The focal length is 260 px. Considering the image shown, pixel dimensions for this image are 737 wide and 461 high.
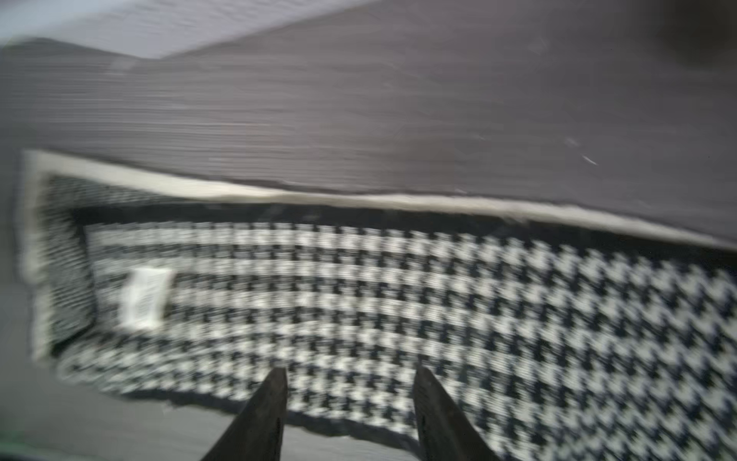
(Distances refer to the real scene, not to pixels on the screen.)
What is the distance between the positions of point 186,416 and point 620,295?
0.406 meters

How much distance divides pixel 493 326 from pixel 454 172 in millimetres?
121

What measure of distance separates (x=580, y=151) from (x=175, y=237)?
1.114ft

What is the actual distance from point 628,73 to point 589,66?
1.03 inches

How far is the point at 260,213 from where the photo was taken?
0.225m

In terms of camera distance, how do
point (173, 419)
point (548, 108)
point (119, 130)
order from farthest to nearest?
point (173, 419)
point (119, 130)
point (548, 108)

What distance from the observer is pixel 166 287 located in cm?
24.2

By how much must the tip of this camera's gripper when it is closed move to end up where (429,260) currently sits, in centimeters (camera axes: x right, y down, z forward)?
(5.6, -2.8, 11.6)

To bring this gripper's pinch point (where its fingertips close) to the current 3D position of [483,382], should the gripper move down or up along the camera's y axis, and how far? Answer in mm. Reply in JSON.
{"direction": "down", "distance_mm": 68}

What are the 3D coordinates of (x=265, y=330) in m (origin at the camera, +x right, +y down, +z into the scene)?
(-0.086, 0.085, 0.237)

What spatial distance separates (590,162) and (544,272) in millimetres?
82

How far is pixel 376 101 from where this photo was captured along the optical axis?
20.3 cm

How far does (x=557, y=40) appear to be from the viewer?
0.183 metres

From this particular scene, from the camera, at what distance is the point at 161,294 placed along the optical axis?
0.244m

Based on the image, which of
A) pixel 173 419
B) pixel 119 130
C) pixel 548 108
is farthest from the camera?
pixel 173 419

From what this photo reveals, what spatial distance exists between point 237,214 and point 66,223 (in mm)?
177

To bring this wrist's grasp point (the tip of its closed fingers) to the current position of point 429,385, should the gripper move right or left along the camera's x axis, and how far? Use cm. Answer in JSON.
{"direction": "right", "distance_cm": 2.1}

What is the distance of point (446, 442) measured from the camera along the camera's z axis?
6.5 centimetres

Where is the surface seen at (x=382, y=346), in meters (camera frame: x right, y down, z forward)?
(0.020, 0.094, 0.226)

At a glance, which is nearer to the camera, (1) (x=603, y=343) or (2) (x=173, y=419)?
(1) (x=603, y=343)

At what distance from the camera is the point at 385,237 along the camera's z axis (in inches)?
8.39

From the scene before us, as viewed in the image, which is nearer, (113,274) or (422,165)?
(422,165)

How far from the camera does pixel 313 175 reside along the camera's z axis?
0.216 meters

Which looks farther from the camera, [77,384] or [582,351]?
[77,384]

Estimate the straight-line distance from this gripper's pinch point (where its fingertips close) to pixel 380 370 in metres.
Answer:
0.149

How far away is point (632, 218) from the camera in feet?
0.624

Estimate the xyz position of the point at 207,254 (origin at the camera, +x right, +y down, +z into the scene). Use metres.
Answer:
(-0.138, 0.019, 0.234)
